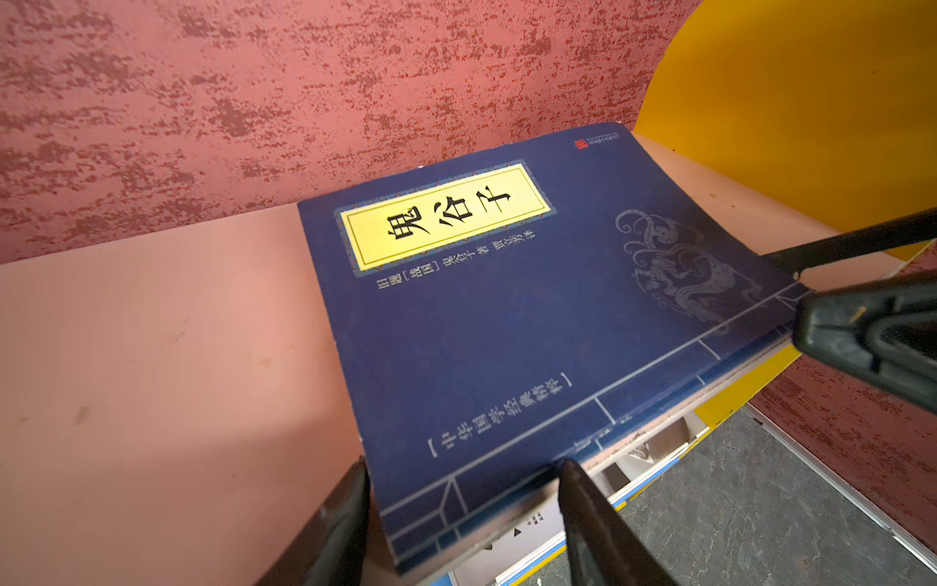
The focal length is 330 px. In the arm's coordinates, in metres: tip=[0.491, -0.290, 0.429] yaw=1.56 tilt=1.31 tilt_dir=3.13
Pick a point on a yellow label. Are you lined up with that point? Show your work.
Yellow label: at (395, 228)
Going straight down, the gripper lands at: (465, 477)
Error right in the picture ≈ -0.030 m
Error up in the picture ≈ 0.083 m
Picture right, in the arm's axes = (cos(yaw), sin(yaw)) = (cos(1.56), sin(1.56)) = (0.011, 1.000)
Picture up, in the arm's axes = (-sin(yaw), cos(yaw)) = (-1.000, 0.011)
Move = error right * picture right + error up * picture up = -0.030 * (0.011, 1.000) + 0.083 * (-1.000, 0.011) = (-0.083, -0.029) m
Goal = tip + move = (0.491, -0.290) + (-0.083, -0.029) = (0.408, -0.319) m
Length of the move = sqrt((-0.083)^2 + (-0.029)^2) = 0.088 m
Lined up (within 0.02 m)? 0.088 >= 0.02, so no
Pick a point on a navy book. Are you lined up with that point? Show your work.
Navy book: at (541, 298)
Going straight down, the gripper lands at: (465, 477)
Error right in the picture ≈ 0.029 m
Error up in the picture ≈ 0.055 m
Picture right, in the arm's axes = (cos(yaw), sin(yaw)) = (cos(1.56), sin(1.56)) = (0.011, 1.000)
Picture up, in the arm's axes = (-sin(yaw), cos(yaw)) = (-1.000, 0.011)
Move = error right * picture right + error up * picture up = 0.029 * (0.011, 1.000) + 0.055 * (-1.000, 0.011) = (-0.055, 0.030) m
Goal = tip + move = (0.491, -0.290) + (-0.055, 0.030) = (0.436, -0.260) m
Length of the move = sqrt((-0.055)^2 + 0.030^2) = 0.063 m
Lined up (within 0.02 m)? 0.063 >= 0.02, so no
